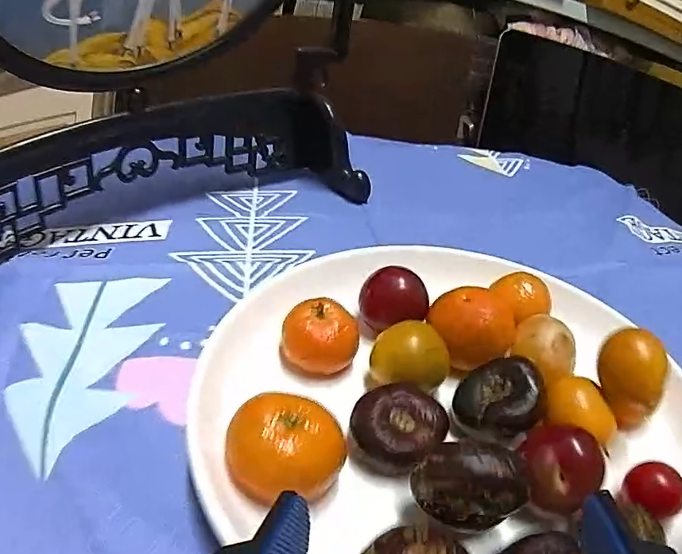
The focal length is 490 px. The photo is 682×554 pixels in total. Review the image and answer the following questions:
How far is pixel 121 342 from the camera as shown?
0.266 m

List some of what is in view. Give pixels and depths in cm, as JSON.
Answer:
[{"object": "white plate", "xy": [237, 363], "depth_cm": 21.7}]

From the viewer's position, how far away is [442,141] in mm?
1205

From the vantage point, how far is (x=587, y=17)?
3.552 feet

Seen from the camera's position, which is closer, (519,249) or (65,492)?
(65,492)

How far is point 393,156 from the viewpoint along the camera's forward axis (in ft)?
1.908

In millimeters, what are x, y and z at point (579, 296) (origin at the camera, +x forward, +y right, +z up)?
(283, 149, -9)

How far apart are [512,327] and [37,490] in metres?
0.246

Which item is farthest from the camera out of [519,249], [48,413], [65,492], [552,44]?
[552,44]

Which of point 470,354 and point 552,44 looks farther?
point 552,44

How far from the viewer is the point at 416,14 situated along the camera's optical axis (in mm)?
1119

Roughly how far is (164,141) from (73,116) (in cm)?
82.7

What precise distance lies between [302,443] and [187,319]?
0.487 feet

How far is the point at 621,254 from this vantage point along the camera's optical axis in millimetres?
420

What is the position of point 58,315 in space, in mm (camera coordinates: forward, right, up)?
(281, -186, -15)

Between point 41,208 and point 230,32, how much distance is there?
0.203 meters

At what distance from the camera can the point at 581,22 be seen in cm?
111.2

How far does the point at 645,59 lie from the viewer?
1.180 metres
